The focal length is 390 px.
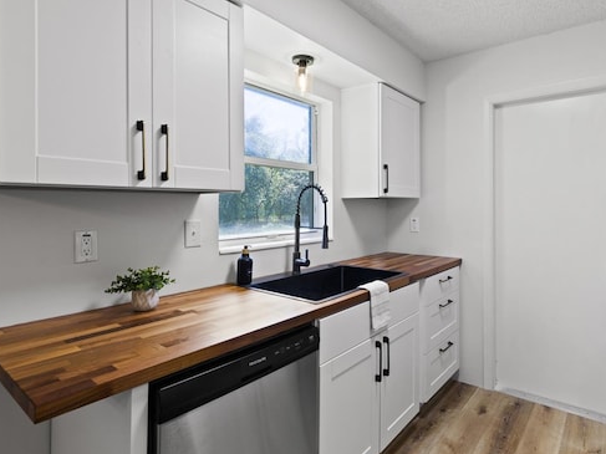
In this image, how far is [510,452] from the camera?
2.04 meters

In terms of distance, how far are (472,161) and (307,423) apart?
2151 mm

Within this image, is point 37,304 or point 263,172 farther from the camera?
point 263,172

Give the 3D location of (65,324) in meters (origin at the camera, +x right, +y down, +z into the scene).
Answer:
(-0.77, 0.32, 1.37)

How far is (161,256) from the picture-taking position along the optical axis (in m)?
1.72

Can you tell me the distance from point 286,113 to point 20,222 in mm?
1543

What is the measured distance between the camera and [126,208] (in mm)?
1610

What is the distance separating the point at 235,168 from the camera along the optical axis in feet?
5.44

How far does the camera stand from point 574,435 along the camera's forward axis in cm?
216

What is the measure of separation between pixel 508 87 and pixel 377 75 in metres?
0.99

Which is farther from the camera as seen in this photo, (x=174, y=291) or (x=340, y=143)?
(x=340, y=143)

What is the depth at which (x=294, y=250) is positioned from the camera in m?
2.35

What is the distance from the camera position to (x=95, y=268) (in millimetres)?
1534

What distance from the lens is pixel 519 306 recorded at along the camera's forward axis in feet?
8.80

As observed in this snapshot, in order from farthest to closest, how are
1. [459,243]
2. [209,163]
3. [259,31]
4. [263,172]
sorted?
[459,243]
[263,172]
[259,31]
[209,163]

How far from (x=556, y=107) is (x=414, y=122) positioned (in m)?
0.97

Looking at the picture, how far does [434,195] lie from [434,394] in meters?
1.43

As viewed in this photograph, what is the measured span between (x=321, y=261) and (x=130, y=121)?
1542mm

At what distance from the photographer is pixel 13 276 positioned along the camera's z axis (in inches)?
53.2

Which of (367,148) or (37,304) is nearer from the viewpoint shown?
(37,304)

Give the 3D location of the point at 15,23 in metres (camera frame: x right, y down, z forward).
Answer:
(-0.76, -0.55, 1.10)

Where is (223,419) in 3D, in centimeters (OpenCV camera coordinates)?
(-23, 56, 119)

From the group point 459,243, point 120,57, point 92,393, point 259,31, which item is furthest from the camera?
point 459,243
